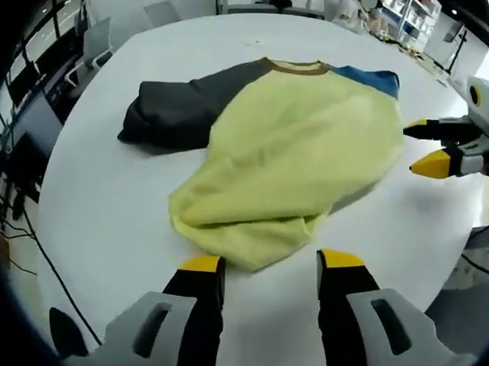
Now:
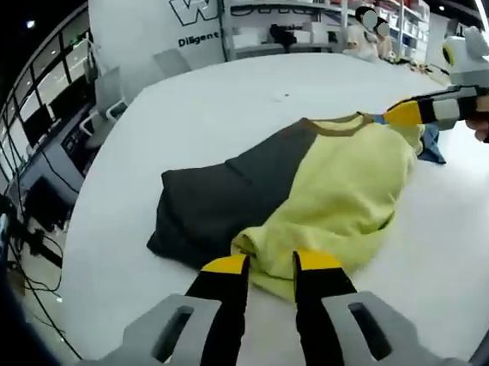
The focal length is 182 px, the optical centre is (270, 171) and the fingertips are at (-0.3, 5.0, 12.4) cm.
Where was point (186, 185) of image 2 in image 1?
[155, 93]
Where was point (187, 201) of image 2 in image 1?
[153, 104]
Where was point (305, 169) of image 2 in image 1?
[252, 91]
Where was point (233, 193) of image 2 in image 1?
[190, 99]
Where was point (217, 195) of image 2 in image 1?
[177, 99]
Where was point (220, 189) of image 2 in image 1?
[180, 96]
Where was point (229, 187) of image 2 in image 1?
[188, 97]
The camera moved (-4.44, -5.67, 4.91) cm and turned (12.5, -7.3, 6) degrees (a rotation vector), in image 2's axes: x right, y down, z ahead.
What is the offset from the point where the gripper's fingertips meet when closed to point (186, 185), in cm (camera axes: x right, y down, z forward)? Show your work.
Same point in image 1: (155, 93)
Lens distortion: too large to triangulate
Depth ≈ 16.7 cm
Right of the camera ≈ -8.3 cm
Down from the camera ≈ 1.4 cm
From the fingertips = (right, down, depth) - fingertips = (-8.3, 1.4, 16.7) - (-0.3, 5.0, 12.4) = (-8.0, -3.6, 4.3) cm
Between the fingers? no
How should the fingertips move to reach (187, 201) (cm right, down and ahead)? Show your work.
Same point in image 1: (153, 104)
Lens distortion: too large to triangulate
Depth ≈ 15.5 cm
Right of the camera ≈ -7.7 cm
Down from the camera ≈ 2.8 cm
From the fingertips = (right, down, depth) - fingertips = (-7.7, 2.8, 15.5) - (-0.3, 5.0, 12.4) = (-7.4, -2.2, 3.1) cm
Between the fingers? no
